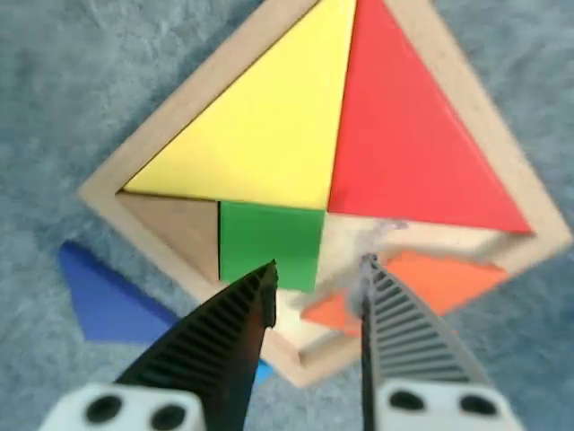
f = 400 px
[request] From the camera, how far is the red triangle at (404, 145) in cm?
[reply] 12.4 centimeters.
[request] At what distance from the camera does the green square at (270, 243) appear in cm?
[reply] 14.3 centimeters.
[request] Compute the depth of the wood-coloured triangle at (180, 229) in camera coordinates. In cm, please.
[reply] 14.4 centimeters.
